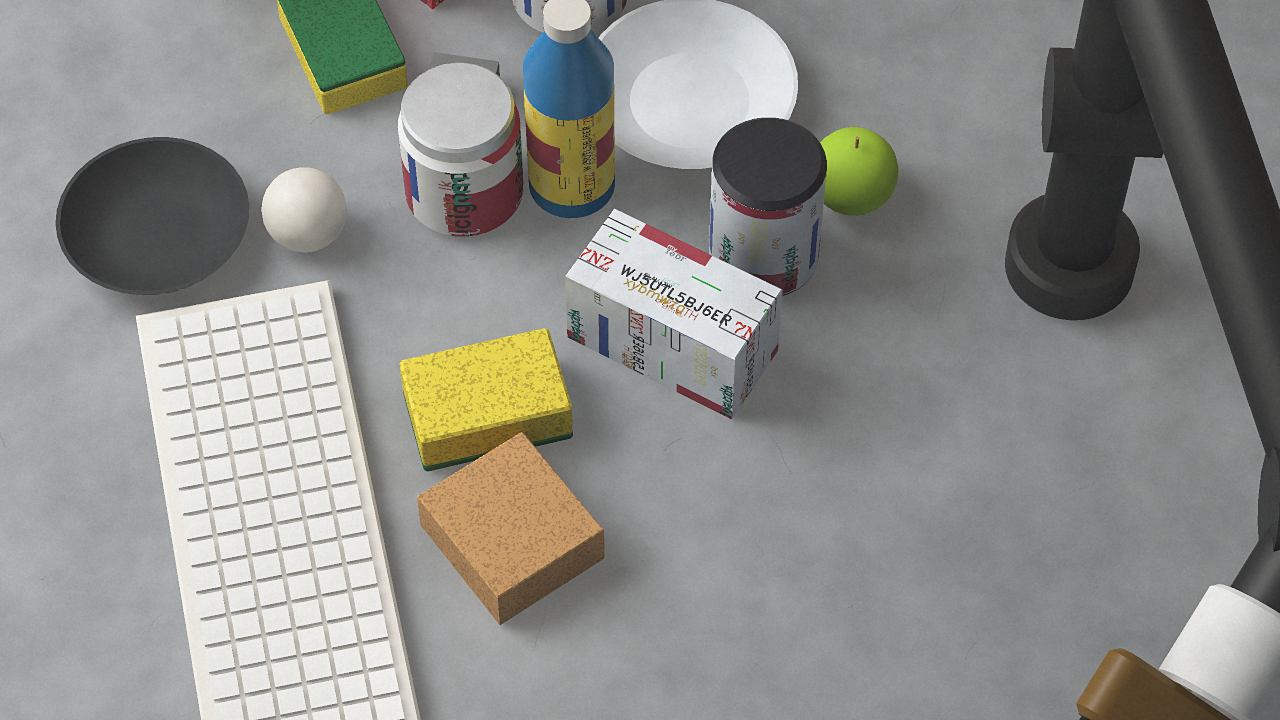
Let me check the distance from the jar located at <461, 149> to the box located at <511, 527>. (in m)

About 0.26 m, straight-line.

how far between the sponge located at <486, 398> and the can located at <768, 201>
(in m)

Around 0.22 m, point to point.

Work out how far the jar located at <461, 149> is from the camera's viewpoint. (in m)

Depth: 1.92 m.

From the spot at <906, 11>, how far is the spot at <1052, 326>, in m?

0.28 m or so.

Say the depth of the box located at <511, 527>. (in m)

Roughly 1.84 m.

quick q: the spot at <554, 578> under 0.8 m from the cam? Reply YES or NO.

NO

Compute the norm of the vector from the spot at <684, 117> to the spot at <213, 350>. (in m)

Straight line: 0.37 m.

Depth estimate for the can located at <768, 201>, please. (in m)

Approximately 1.88 m.

